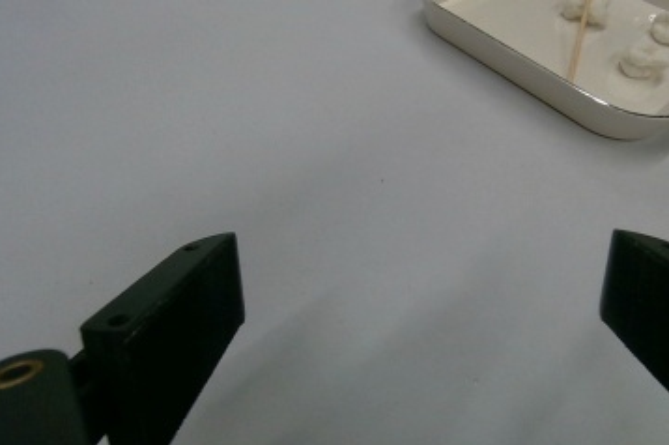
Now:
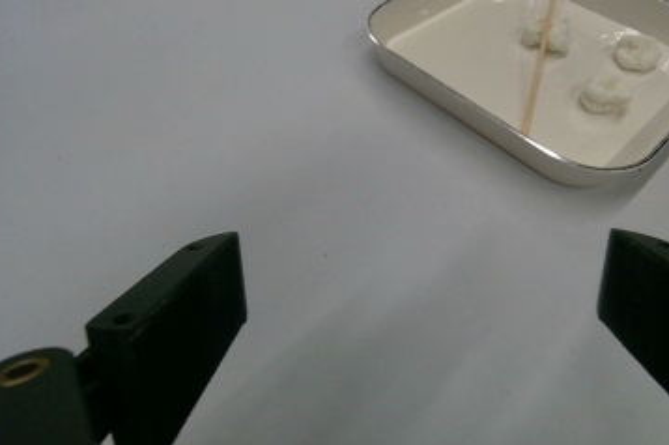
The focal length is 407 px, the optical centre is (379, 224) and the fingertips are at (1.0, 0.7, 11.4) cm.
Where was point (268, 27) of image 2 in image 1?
out of view
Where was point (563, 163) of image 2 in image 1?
[608, 109]
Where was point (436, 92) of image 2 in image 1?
[486, 46]
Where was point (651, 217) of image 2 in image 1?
out of view
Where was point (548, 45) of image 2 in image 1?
[589, 17]
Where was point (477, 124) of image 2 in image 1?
[524, 77]
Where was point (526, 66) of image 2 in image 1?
[566, 37]
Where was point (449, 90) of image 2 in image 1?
[498, 43]
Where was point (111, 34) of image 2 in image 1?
out of view
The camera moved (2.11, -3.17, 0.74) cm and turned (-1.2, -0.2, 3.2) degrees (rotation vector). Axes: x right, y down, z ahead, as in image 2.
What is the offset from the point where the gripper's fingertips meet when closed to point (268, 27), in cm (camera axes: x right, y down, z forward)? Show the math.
In image 1: out of view, so can't triangulate
Depth: about 23.4 cm
Right of the camera: about -6.5 cm
Down from the camera: about -11.5 cm
Offset = (right, down, depth) - fingertips = (-6.5, -11.5, 23.4) - (1.0, 0.7, 11.4) = (-7.5, -12.2, 12.0) cm
Between the fingers? no
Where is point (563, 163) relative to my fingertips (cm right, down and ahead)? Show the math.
In image 1: (608, 109)
Lens distortion: small
With the camera's turn undone = (608, 109) rotated by (1.2, 0.2, -3.2) degrees = (604, 87)
Parallax in y = 87 - 163 = -76 px
Pixels from centre = 87 - 224 = -137 px
Depth = (focal length * move down - pixels from centre * move ahead) / parallax = (407 * (-3.17) - (-137) * 0.74) / (-76) = (-1290.19 - (-101.38)) / (-76) = -1188.81 / (-76) = 15.6 cm
Right of the camera = (x - centre x) * depth / focal length = (563 - 379) * 15.6 / 407 = 7.1 cm
Down from the camera = (y - centre y) * depth / focal length = (163 - 224) * 15.6 / 407 = -2.3 cm
Offset = (right, down, depth) - fingertips = (7.1, -2.3, 15.6) - (1.0, 0.7, 11.4) = (6.1, -3.0, 4.2) cm
Between the fingers? no
